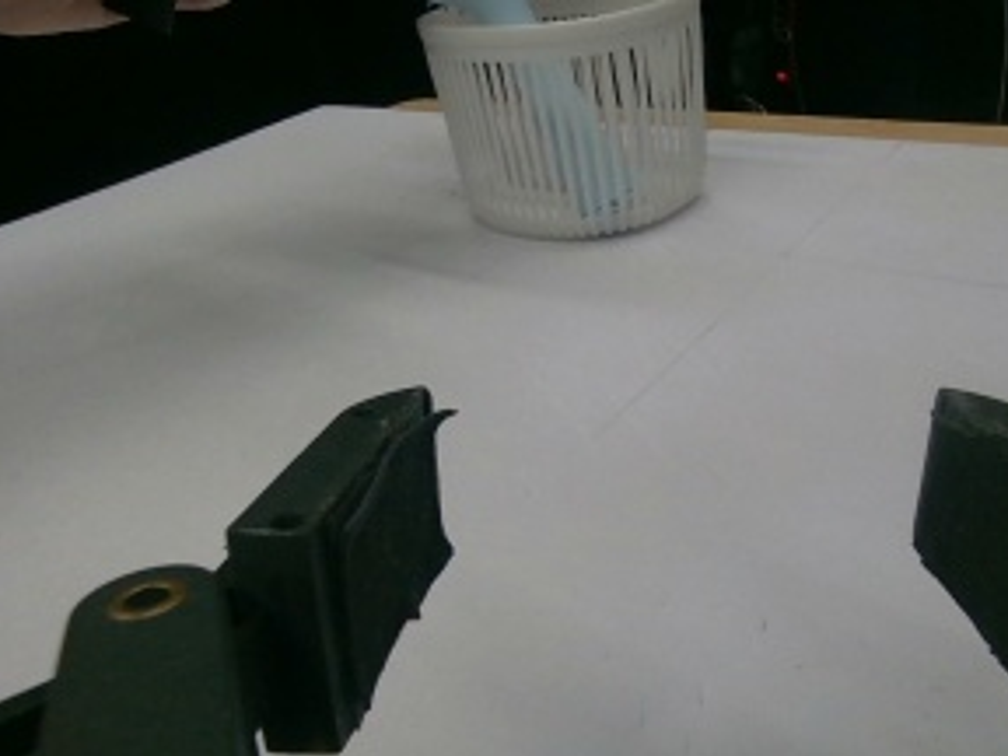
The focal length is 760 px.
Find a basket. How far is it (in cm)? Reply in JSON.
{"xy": [572, 92], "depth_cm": 30.5}
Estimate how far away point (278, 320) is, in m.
0.327
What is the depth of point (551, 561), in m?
0.193
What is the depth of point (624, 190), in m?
0.338
